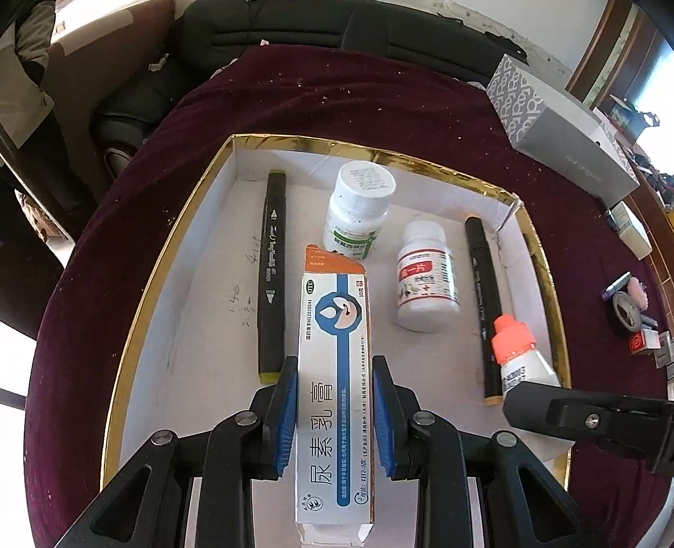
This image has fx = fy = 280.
<question>Tell me: the point at column 356, row 135 or the point at column 377, row 189, which is nearer the camera?</question>
<answer>the point at column 377, row 189</answer>
<question>Estimate the camera's range to the point at column 355, row 157.</question>
<answer>17.9 cm</answer>
<question>How much extra distance from the camera does the point at column 497, row 145 have compared with the point at column 270, row 421?</question>
<answer>23.2 cm</answer>
<question>Tell me the distance between the point at column 377, row 189 and the point at column 355, row 157.</question>
<answer>6.0 cm</answer>
<question>What's the camera's distance to the point at column 115, row 305?</question>
<answer>13.0 cm</answer>
<question>Report the point-to-point distance between the point at column 296, row 236 and the point at column 356, row 135.</question>
<answer>13.8 cm</answer>
